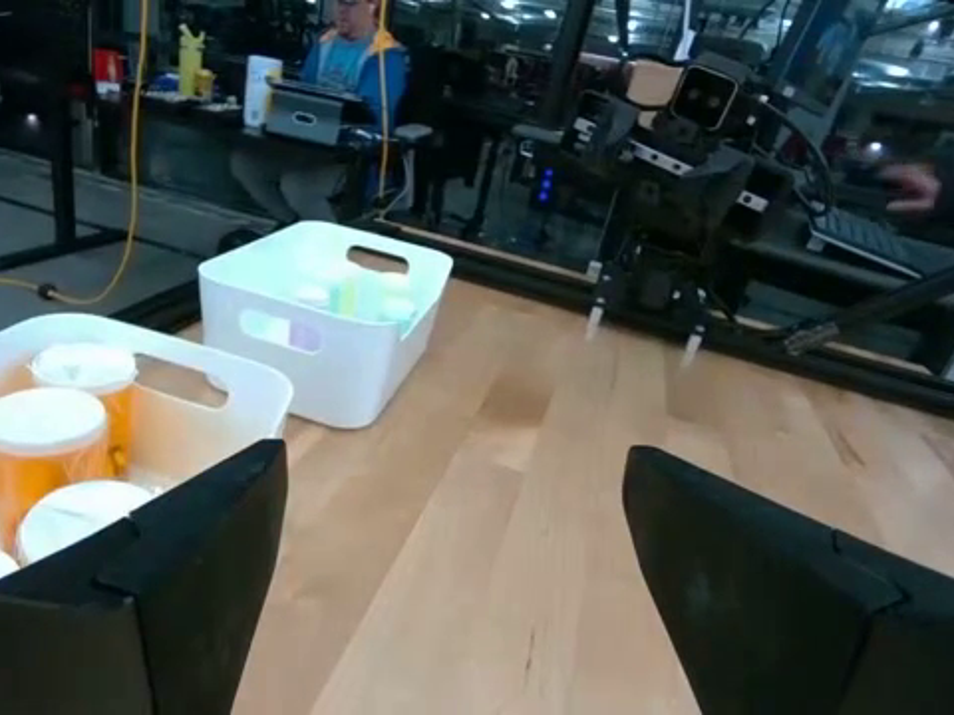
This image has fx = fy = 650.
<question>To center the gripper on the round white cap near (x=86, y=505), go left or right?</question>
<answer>left</answer>
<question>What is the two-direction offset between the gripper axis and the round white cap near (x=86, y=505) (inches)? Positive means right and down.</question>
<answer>-4.5, 2.4</answer>
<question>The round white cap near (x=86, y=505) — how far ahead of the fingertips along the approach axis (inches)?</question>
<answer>3.4</answer>
